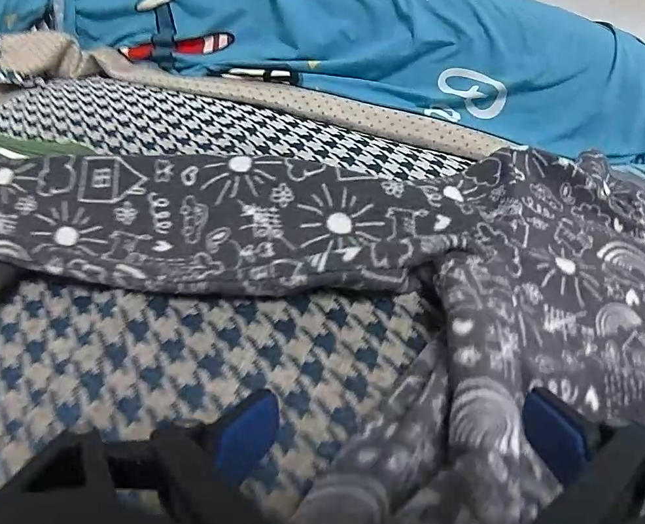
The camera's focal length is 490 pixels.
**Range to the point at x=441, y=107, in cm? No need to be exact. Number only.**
49

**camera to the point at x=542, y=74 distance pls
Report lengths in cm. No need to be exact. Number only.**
44

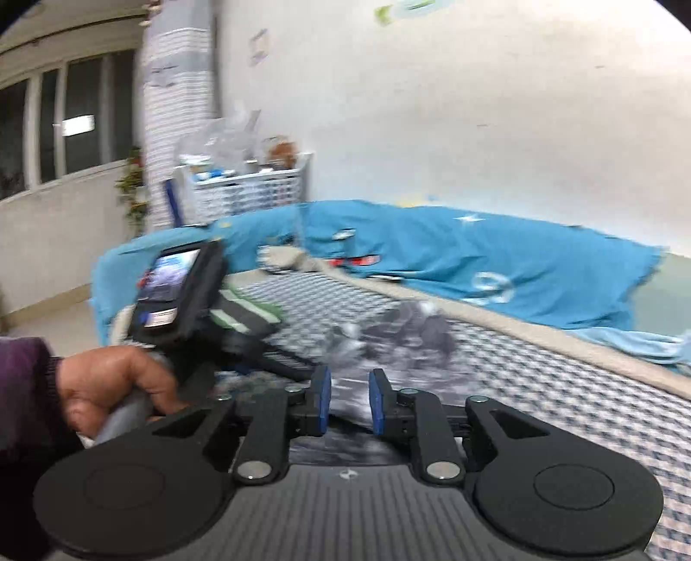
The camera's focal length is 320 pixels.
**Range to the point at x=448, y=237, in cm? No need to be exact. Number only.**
57

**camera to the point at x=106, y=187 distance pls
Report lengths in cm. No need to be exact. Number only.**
203

